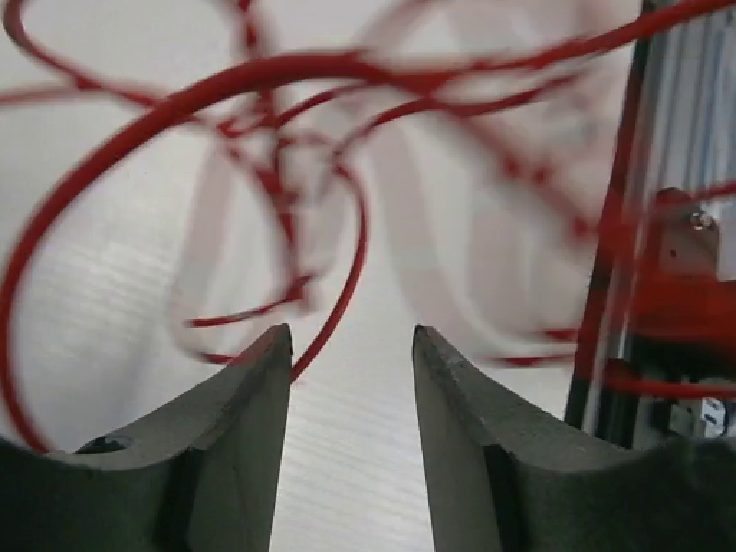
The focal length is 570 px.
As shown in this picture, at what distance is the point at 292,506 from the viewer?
0.236m

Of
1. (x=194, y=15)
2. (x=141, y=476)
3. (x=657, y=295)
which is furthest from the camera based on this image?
(x=657, y=295)

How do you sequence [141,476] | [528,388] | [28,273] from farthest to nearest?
[528,388] > [28,273] > [141,476]

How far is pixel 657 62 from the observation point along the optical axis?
0.439 m

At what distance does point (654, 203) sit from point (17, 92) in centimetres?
38.4

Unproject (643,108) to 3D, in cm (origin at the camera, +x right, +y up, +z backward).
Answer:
(20.7, 12.6, -42.4)

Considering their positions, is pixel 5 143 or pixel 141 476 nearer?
pixel 141 476

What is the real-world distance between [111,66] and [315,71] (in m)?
0.091

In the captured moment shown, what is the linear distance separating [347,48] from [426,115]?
0.054m

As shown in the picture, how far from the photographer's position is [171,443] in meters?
0.074

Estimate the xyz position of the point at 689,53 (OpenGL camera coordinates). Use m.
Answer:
(0.259, 0.179, -0.454)

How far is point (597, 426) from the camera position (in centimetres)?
34.4

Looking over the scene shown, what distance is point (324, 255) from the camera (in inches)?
10.13

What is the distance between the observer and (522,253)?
326 mm

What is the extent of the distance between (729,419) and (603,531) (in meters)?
0.455

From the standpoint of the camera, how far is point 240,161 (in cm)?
24.1

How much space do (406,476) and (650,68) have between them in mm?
367

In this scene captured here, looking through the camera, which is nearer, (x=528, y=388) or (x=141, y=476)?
(x=141, y=476)

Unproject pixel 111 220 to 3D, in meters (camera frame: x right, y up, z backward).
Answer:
(-0.097, 0.021, -0.211)

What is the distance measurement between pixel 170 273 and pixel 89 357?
4.2 cm

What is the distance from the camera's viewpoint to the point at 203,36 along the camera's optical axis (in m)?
0.238

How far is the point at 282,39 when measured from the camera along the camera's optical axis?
0.259 metres

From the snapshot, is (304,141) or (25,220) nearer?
(25,220)
